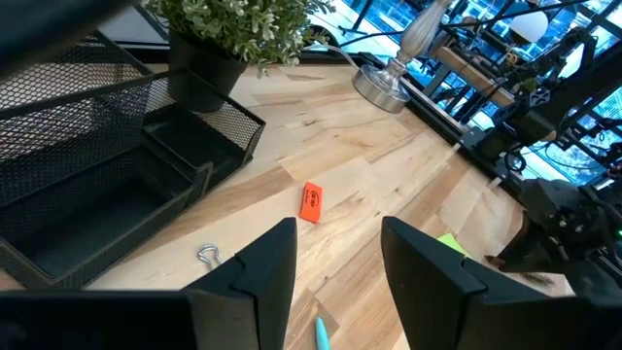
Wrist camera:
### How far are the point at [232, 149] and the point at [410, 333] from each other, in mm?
roughly 274 mm

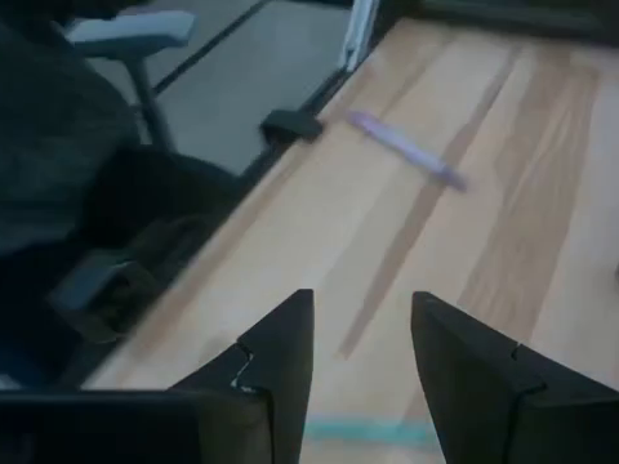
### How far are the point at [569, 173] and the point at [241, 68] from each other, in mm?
roughly 1863 mm

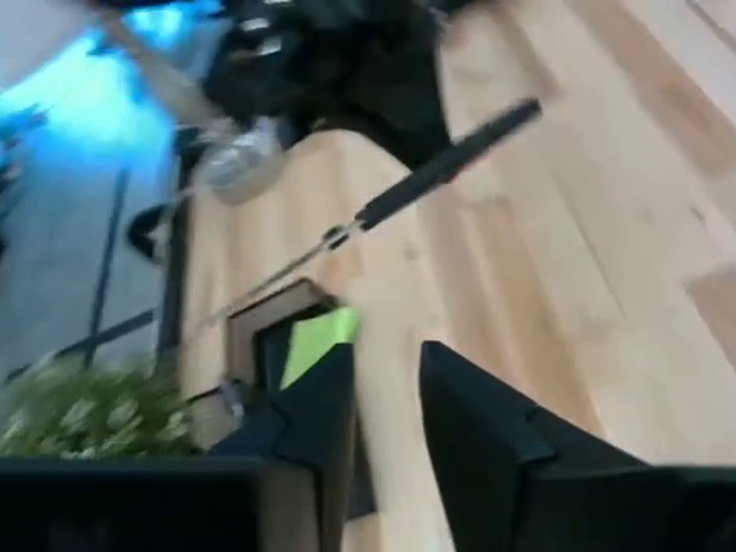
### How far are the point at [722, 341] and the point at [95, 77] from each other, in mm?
roughly 4454 mm

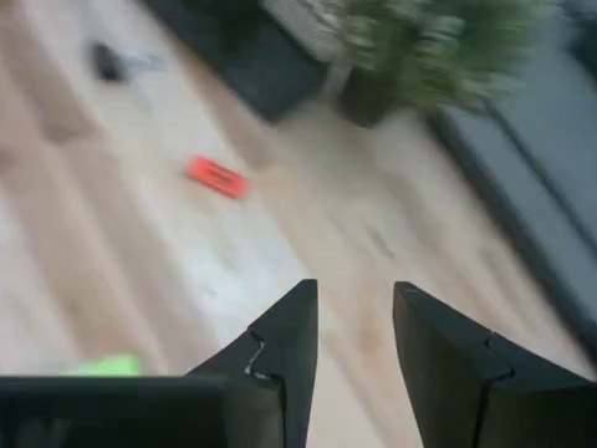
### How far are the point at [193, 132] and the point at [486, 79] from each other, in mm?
roughly 246 mm

